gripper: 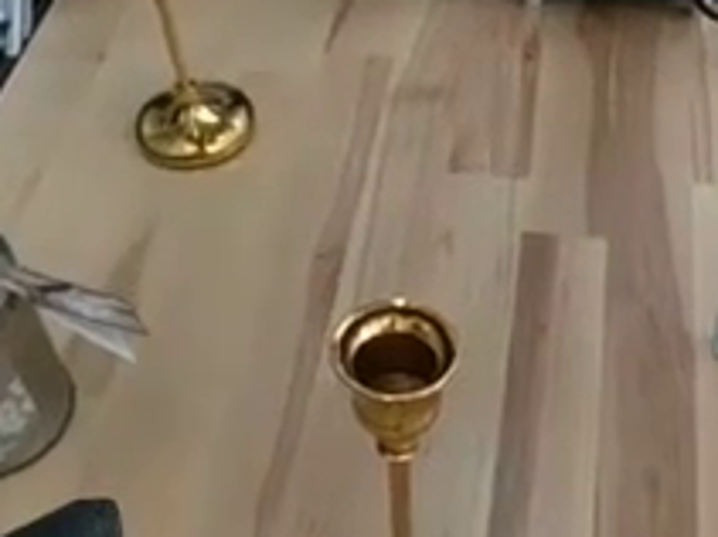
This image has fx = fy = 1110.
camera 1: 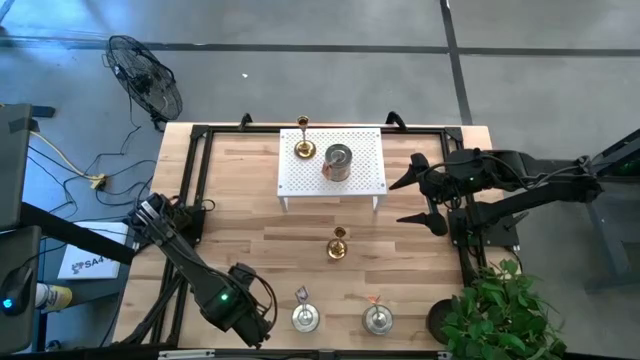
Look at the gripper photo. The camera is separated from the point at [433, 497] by 46.8 cm.
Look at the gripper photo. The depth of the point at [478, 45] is 68.4 cm.
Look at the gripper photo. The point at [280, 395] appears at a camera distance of 51.1 cm.
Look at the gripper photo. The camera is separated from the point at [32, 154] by 63.6 cm.
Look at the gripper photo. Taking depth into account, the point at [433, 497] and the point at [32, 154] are 31.7 cm apart.
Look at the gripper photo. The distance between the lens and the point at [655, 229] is 57.0 cm.
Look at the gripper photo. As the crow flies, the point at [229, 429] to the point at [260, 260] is 10.5 cm.
